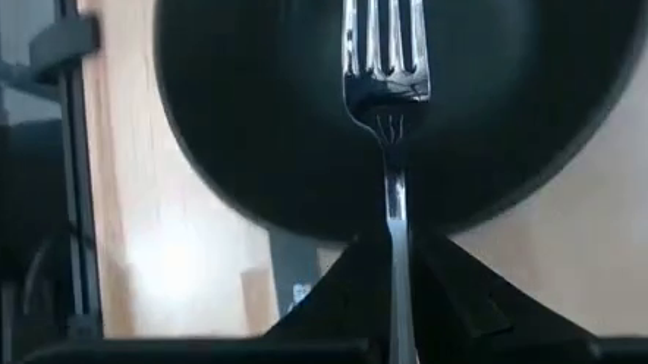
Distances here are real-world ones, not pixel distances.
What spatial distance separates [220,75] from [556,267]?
143mm

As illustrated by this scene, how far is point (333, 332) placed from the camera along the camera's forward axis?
2.33 inches

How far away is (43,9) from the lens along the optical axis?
1.076 feet

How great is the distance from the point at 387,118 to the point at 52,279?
9.77 inches

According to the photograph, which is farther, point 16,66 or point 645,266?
point 16,66

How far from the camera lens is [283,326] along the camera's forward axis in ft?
0.203

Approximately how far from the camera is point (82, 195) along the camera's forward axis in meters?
0.298

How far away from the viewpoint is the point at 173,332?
257 millimetres

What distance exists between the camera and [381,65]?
130 millimetres

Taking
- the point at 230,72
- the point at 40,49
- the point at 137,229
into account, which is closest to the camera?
the point at 230,72

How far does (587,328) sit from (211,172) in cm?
13.9

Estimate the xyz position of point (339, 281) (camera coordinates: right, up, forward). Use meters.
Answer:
(0.003, -0.015, 0.074)

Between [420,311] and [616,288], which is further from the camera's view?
[616,288]

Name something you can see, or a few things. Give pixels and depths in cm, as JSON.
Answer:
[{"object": "silver fork", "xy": [389, 88], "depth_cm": 12.6}]

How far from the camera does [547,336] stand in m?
0.056

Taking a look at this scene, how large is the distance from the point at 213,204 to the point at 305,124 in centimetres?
8.6

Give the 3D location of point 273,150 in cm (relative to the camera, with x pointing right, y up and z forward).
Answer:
(-1.8, 1.2, 17.2)

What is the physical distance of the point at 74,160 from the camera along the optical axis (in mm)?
305
